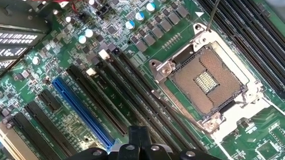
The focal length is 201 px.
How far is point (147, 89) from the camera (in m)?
0.201
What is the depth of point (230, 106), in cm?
19.7
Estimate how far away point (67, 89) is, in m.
0.206
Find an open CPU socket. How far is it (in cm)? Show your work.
Position in the image: (208, 80)
Edges: (189, 100), (238, 58)
Apparent size = √((238 − 189)² + (100 − 58)²) = 65 px
Real size ≈ 6.4 cm
Depth = focal length × real size / apparent size = 201 × 6.4 / 65 = 19.8 cm
